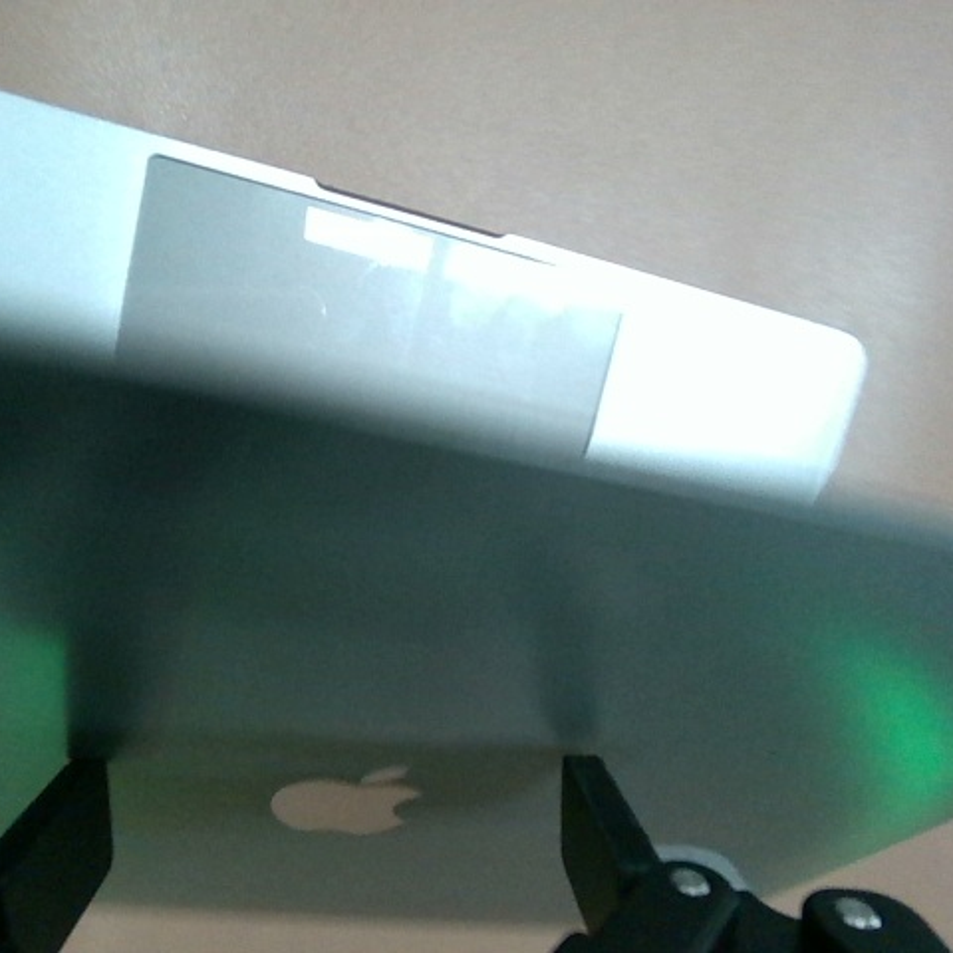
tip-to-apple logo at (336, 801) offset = 0.0 centimetres left; 0.4 centimetres down; 0.3 centimetres back.
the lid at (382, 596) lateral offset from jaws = 1.0 centimetres right.
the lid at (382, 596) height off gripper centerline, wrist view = 5.2 centimetres up.
